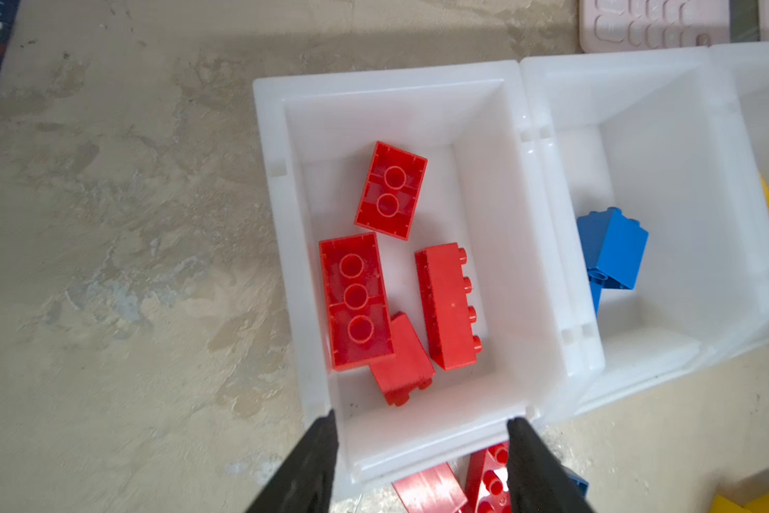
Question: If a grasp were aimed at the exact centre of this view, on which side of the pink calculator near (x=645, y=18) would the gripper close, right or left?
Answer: left

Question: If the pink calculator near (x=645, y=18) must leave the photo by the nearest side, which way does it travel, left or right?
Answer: right

